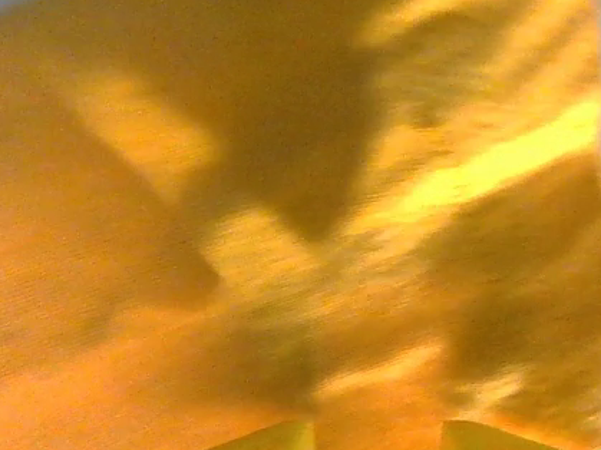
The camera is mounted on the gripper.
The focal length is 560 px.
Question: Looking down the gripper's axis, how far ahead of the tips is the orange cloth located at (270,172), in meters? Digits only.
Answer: 0.015

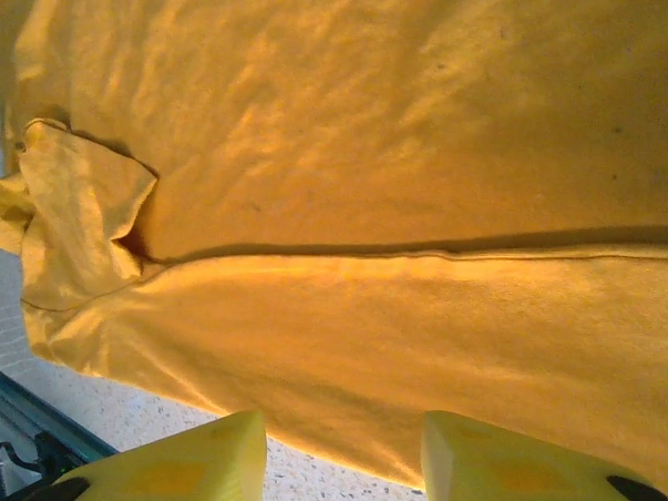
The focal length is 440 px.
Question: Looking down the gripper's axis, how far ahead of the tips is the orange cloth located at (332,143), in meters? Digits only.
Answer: 0.131

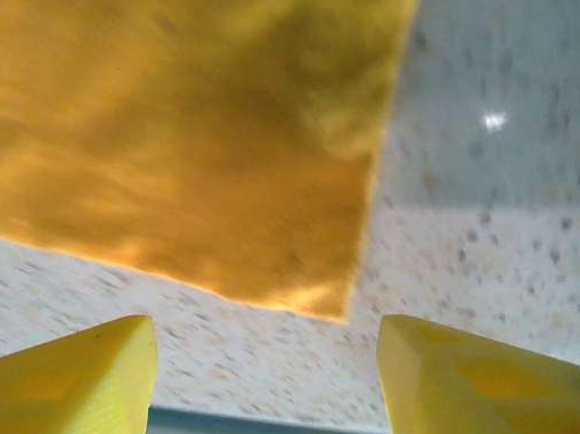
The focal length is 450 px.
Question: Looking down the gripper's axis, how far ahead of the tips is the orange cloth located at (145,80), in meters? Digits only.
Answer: 0.036

